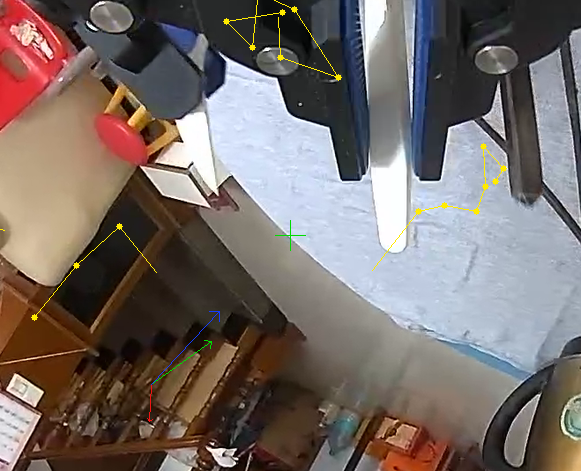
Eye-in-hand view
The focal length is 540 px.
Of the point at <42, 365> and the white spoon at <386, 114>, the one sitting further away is the point at <42, 365>.
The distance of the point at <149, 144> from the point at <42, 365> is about 1.0 meters.
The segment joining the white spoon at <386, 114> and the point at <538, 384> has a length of 0.6 meters.
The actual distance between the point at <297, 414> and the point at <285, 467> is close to 0.6 meters.
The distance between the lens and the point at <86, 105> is 1.9 meters.
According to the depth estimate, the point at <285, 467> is 4.9 meters from the camera.
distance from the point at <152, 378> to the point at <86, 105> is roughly 2.2 meters
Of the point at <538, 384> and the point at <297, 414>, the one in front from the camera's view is the point at <538, 384>.
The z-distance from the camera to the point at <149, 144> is 1.9 meters.
